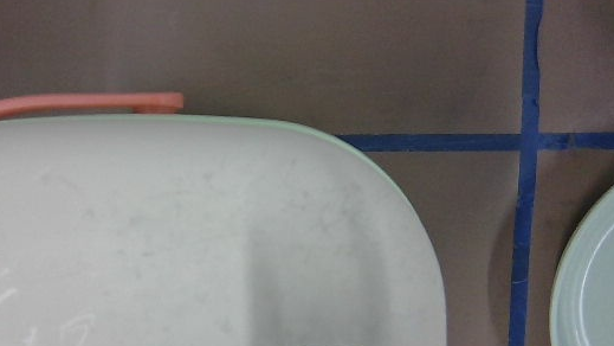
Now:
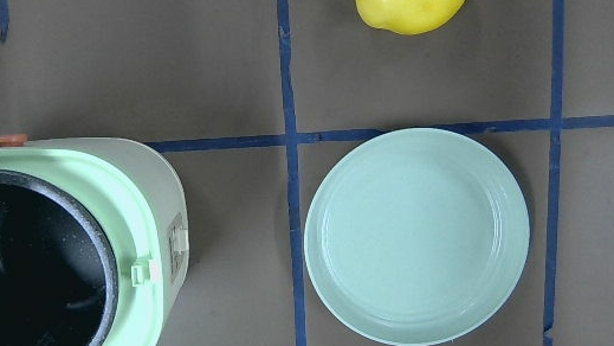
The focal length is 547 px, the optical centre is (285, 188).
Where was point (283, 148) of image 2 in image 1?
[515, 155]
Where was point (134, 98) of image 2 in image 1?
[294, 67]
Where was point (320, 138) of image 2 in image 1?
[573, 142]
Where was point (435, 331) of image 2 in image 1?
out of view
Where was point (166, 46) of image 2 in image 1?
out of view
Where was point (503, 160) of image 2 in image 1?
out of view
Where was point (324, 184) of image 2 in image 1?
[591, 214]
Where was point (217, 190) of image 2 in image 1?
hidden
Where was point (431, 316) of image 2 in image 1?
out of view
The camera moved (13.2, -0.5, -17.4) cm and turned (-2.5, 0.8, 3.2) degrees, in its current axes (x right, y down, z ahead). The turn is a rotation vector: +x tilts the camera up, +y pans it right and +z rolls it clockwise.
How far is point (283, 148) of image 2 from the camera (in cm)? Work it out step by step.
In image 1: (515, 155)
Lens distortion: small
Without the rotation = (515, 155) rotated by (2.5, -0.8, -3.2) degrees = (504, 119)
Parallax in x = 504 - 283 = 221 px
Pixels from centre = 504 - 285 = 219 px
Depth = (focal length * move right - pixels from centre * move ahead) / parallax = (547 * 13.2 - 219 * (-17.4)) / 221 = (7220.4 - (-3810.6)) / 221 = 11031 / 221 = 49.9 cm
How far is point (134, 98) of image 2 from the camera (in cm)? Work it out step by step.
In image 1: (294, 67)
Lens distortion: small
Without the rotation = (294, 67) rotated by (2.5, -0.8, -3.2) degrees = (279, 42)
Parallax in x = 279 - 134 = 145 px
Pixels from centre = 279 - 285 = -6 px
Depth = (focal length * move right - pixels from centre * move ahead) / parallax = (547 * 13.2 - (-6) * (-17.4)) / 145 = (7220.4 - 104.4) / 145 = 7116 / 145 = 49.1 cm
